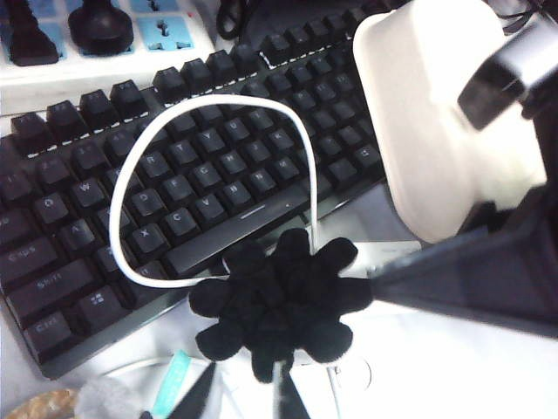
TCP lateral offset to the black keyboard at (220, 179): Left: 3.2 centimetres.
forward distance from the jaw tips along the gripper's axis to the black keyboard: 15.2 centimetres.
